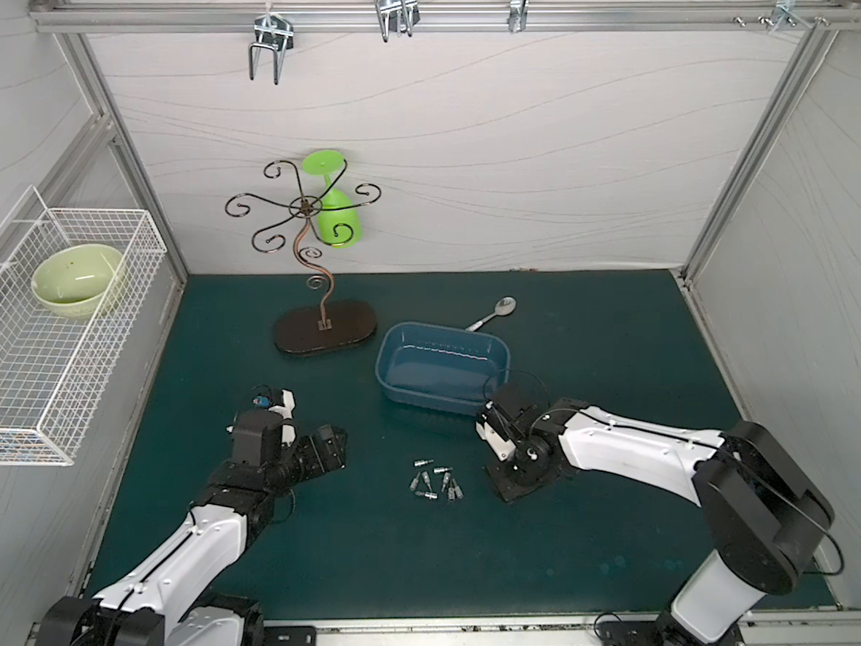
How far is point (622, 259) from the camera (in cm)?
124.3
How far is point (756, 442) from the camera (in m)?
0.490
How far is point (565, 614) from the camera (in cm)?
79.4
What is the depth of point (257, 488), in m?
0.680
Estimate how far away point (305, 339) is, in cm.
110.6
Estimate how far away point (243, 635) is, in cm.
64.6
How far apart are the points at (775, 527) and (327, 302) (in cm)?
80.6
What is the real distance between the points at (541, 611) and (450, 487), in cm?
22.7
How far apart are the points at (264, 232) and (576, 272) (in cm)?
74.1
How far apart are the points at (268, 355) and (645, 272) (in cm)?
87.6
